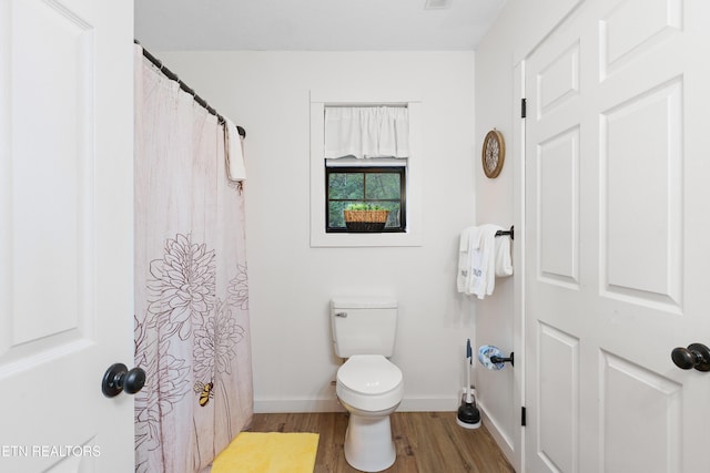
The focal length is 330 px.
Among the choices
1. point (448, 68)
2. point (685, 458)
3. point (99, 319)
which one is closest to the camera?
point (99, 319)

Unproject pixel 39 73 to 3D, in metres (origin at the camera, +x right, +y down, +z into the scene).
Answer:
(-0.53, -0.27, 0.54)

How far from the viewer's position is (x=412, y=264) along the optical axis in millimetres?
2125

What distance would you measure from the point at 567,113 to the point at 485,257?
753 millimetres

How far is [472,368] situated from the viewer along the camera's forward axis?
6.91 feet

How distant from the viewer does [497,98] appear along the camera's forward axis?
5.87ft

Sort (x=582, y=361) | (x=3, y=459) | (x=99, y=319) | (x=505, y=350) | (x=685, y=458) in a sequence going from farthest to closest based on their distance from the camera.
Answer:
(x=505, y=350)
(x=582, y=361)
(x=685, y=458)
(x=99, y=319)
(x=3, y=459)

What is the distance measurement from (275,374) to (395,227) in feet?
4.14

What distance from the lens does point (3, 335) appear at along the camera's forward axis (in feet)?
1.60

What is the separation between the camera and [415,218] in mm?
2115

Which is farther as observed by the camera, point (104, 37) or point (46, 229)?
point (104, 37)

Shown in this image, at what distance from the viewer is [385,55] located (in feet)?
6.91

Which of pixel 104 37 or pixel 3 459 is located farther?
pixel 104 37

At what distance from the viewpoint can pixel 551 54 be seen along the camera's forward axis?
1.31 metres

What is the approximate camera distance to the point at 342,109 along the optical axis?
218cm

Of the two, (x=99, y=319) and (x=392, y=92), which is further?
(x=392, y=92)

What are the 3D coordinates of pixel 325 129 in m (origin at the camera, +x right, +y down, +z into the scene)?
(-0.20, -0.72, 2.18)

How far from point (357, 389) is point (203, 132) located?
1.44m

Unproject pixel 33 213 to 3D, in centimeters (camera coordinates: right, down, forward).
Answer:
(-53, -4, 53)

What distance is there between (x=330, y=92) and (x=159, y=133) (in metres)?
1.18

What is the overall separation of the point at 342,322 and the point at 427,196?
974mm

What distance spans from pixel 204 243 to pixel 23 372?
1.06 meters

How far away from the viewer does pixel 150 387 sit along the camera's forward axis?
1.21 meters
